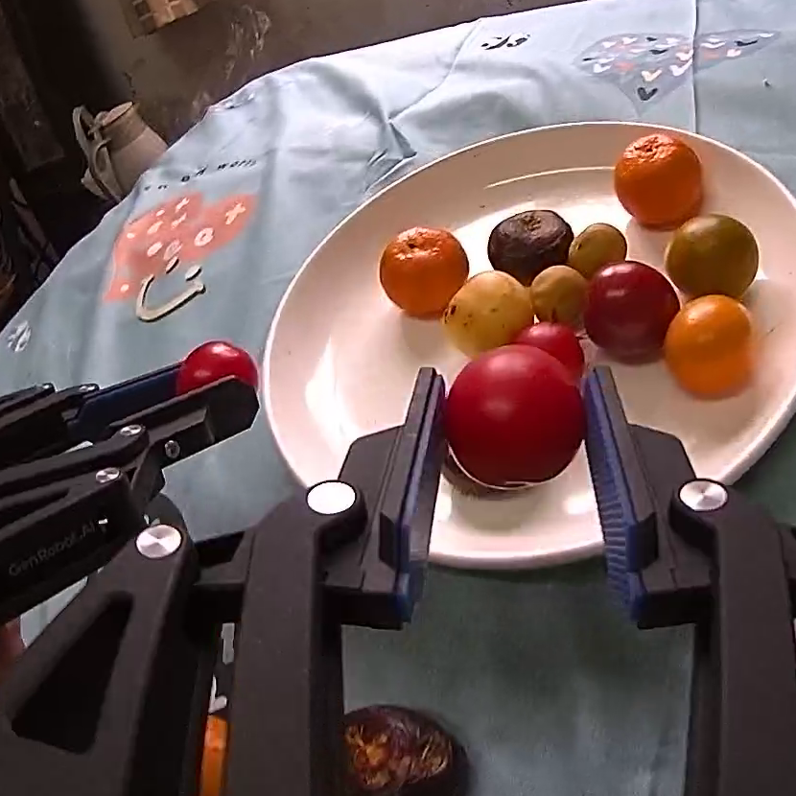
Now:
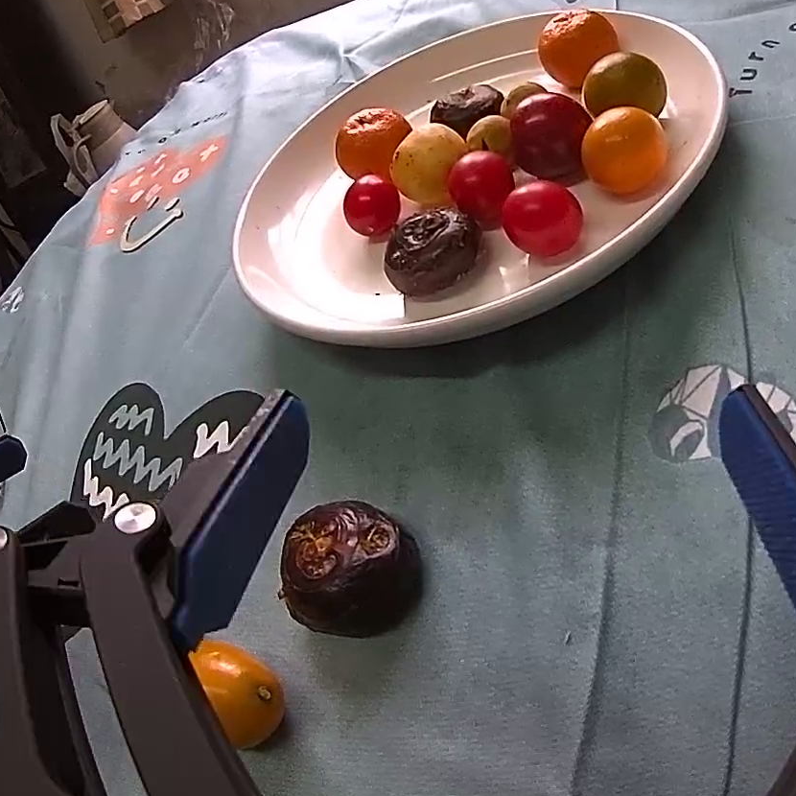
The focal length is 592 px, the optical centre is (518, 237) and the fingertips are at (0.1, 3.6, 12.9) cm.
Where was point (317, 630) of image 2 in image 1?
out of view
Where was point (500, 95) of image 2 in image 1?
[569, 231]
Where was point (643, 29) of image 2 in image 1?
[731, 168]
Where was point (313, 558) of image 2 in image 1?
[365, 767]
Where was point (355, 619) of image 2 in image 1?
out of view
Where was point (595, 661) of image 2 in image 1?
out of view
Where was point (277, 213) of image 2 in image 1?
[310, 333]
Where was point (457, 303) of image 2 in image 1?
[517, 510]
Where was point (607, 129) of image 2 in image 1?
[698, 326]
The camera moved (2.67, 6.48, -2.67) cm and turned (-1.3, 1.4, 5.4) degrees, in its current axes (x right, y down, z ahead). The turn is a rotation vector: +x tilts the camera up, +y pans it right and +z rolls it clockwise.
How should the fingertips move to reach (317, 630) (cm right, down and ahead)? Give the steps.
Match in image 1: out of view, so can't triangulate
Estimated depth ≈ 14.3 cm
Right of the camera ≈ -6.1 cm
Down from the camera ≈ 12.0 cm
Offset = (right, down, depth) - fingertips = (-6.1, 12.0, 14.3) - (0.1, 3.6, 12.9) = (-6.2, 8.4, 1.4) cm
Between the fingers? no
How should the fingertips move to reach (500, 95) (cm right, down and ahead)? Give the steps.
Match in image 1: (569, 231)
Lens distortion: small
With the camera's turn undone = (569, 231) rotated by (1.3, -1.4, -5.4) degrees = (553, 214)
Shift in y = 214 - 95 = 119 px
Pixels from centre = 214 - 237 = -23 px
Depth = (focal length · move down - pixels from centre · move ahead) / shift = (592 · 6.48 - (-23) · (-2.67)) / 119 = (3836.16 - 61.41) / 119 = 3774.75 / 119 = 31.7 cm
Right of the camera ≈ -1.0 cm
Down from the camera ≈ -7.8 cm
Offset = (right, down, depth) - fingertips = (-1.0, -7.8, 31.7) - (0.1, 3.6, 12.9) = (-1.1, -11.4, 18.8) cm
Between the fingers? no
